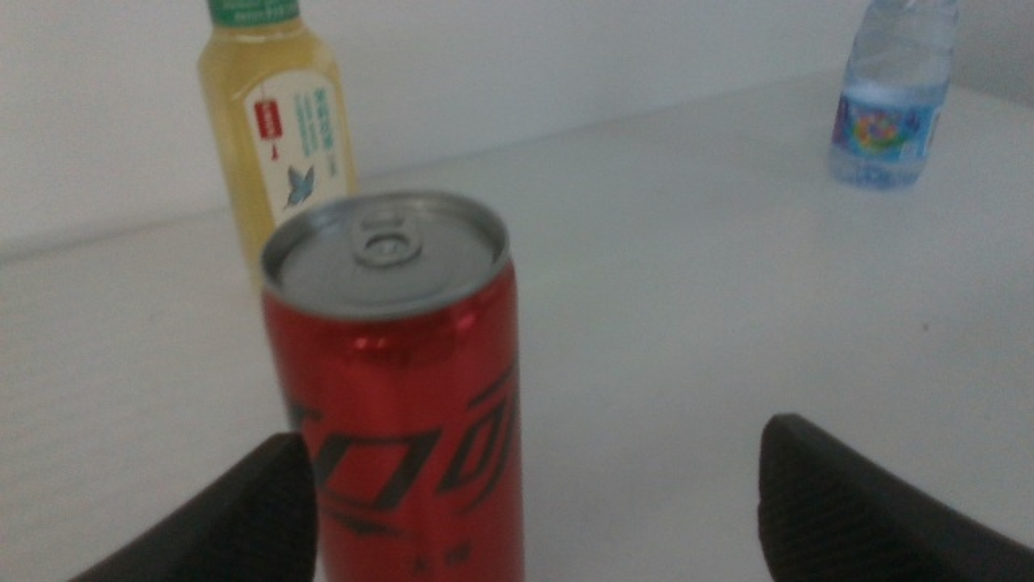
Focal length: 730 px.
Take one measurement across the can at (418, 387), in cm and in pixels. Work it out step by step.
Real span ~ 5.5 cm
Opposite edges: (282, 392), (517, 384)
Apparent span = sqrt((517 - 282)**2 + (392 - 384)**2) = 235 px
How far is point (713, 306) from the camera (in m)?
0.400
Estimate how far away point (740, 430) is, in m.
0.318
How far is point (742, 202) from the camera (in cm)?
50.7
